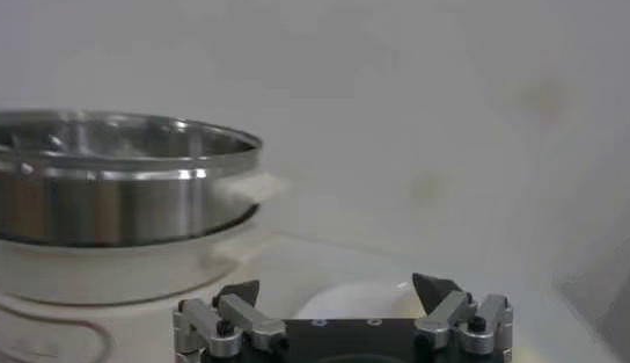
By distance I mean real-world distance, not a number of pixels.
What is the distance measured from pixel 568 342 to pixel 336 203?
0.42 meters

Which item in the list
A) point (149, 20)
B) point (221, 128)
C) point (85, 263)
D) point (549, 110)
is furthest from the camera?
point (149, 20)

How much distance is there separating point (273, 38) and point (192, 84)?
18.1 cm

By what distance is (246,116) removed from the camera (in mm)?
735

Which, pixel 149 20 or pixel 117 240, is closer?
pixel 117 240

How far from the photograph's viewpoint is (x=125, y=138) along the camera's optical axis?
1.784 ft

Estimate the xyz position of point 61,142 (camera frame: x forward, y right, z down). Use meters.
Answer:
(0.492, -0.324, -0.050)

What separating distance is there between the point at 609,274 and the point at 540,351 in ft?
0.95

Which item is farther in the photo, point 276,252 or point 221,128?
point 276,252

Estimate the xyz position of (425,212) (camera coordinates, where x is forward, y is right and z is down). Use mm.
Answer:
(692, 202, 57)

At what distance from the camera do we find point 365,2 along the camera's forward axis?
2.124ft

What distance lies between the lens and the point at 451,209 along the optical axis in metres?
0.68

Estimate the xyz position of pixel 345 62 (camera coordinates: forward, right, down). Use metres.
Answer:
(0.673, 0.054, -0.207)

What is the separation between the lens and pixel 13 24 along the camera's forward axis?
796mm

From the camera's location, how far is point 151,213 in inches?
12.46

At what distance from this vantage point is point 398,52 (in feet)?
2.13

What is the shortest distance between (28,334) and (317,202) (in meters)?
0.49

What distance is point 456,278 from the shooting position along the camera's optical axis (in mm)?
656

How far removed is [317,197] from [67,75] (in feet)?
1.88

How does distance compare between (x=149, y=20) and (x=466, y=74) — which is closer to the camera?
(x=466, y=74)

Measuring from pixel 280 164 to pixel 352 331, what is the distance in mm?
585

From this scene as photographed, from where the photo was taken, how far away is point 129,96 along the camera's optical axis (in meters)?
0.77

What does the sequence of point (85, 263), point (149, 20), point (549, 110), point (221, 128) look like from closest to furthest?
point (85, 263), point (221, 128), point (549, 110), point (149, 20)
